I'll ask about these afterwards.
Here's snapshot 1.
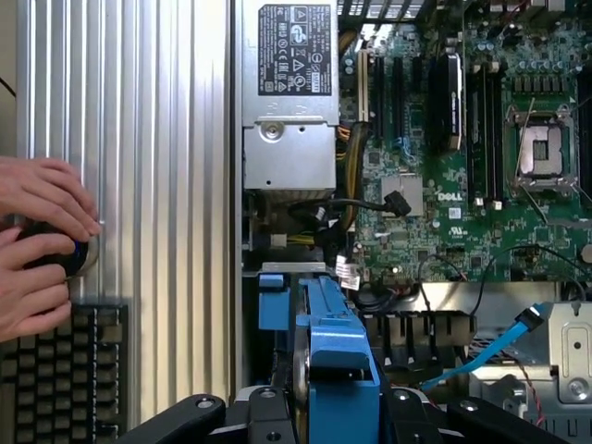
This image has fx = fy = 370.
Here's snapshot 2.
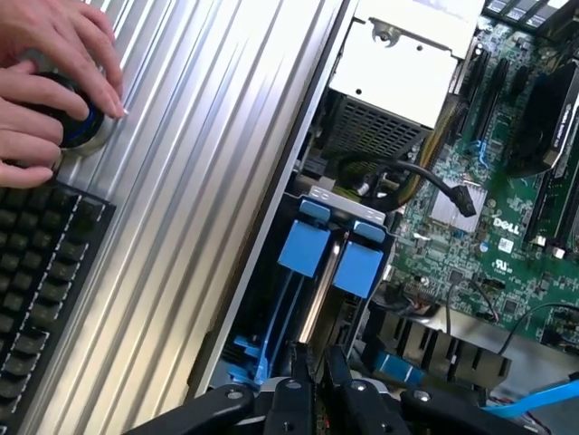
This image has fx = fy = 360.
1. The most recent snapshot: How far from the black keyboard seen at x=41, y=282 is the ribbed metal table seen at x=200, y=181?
distance from the ribbed metal table seen at x=200, y=181 to the black keyboard seen at x=41, y=282 is roughly 16.8 centimetres
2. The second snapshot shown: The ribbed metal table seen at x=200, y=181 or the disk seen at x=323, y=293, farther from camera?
Between the ribbed metal table seen at x=200, y=181 and the disk seen at x=323, y=293, the more distant from the lens is the ribbed metal table.
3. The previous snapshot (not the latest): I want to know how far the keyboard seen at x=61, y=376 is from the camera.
The camera is separated from the keyboard seen at x=61, y=376 by 37.6 centimetres.
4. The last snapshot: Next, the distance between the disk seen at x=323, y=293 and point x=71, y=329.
As the crow flies, the disk seen at x=323, y=293 to point x=71, y=329 is 27.6 centimetres.
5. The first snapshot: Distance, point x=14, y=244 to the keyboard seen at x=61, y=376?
From point x=14, y=244 to the keyboard seen at x=61, y=376 it is 15.0 centimetres.
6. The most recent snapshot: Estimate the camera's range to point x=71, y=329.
From the lens, point x=71, y=329 is about 34.0 centimetres away.
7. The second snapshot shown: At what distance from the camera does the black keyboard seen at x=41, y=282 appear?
The distance from the camera to the black keyboard seen at x=41, y=282 is 31.5 centimetres.
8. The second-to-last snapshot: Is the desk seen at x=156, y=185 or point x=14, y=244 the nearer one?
The desk seen at x=156, y=185 and point x=14, y=244 differ in depth, and the closer of them is point x=14, y=244.
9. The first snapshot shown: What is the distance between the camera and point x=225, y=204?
The z-distance from the camera to point x=225, y=204 is 42.1 centimetres.
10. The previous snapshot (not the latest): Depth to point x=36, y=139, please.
Point x=36, y=139 has a depth from the camera of 42.1 centimetres.
